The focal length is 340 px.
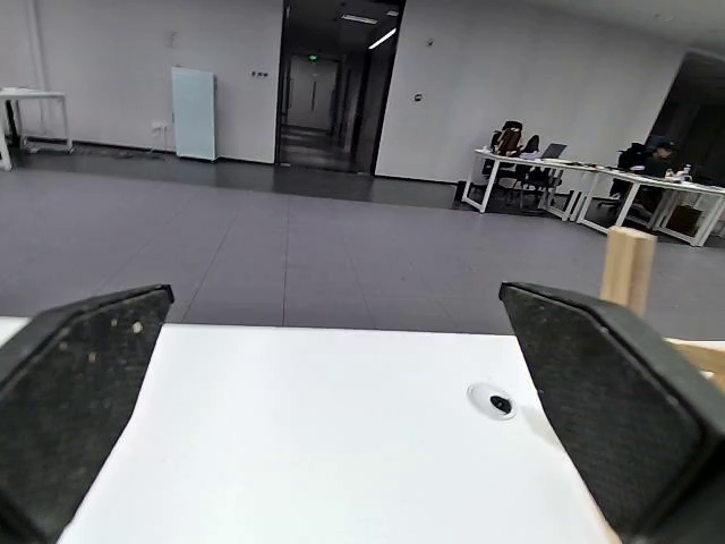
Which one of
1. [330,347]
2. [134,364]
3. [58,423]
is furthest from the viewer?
[330,347]

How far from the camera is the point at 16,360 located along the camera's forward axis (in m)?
0.055

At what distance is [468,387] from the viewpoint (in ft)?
1.499

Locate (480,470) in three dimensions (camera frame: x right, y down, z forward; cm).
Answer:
(12.6, 18.9, 34.6)

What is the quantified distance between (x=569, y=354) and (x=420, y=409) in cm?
36.7

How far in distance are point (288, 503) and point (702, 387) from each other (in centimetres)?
31.5

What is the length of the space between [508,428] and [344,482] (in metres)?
0.208

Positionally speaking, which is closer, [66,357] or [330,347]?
[66,357]

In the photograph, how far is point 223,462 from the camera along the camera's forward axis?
0.315m

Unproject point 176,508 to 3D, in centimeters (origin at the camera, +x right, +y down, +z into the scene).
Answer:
(-14.4, 18.0, 27.4)

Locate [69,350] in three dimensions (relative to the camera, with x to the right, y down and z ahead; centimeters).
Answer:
(-5.3, 1.3, 6.4)

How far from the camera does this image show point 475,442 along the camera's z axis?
0.379m

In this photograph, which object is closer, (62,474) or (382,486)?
(62,474)

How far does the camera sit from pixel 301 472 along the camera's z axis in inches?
12.53

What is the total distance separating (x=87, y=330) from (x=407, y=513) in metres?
0.314

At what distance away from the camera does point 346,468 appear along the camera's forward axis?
0.328m

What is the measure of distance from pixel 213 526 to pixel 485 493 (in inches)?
9.48

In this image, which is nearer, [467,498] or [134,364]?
[134,364]

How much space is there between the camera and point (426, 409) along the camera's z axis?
0.411m

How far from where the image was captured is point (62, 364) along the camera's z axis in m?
0.062

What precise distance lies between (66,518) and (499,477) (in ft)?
1.225

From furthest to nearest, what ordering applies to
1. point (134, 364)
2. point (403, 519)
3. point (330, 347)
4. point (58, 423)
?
1. point (330, 347)
2. point (403, 519)
3. point (134, 364)
4. point (58, 423)

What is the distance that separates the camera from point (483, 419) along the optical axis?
0.411 meters
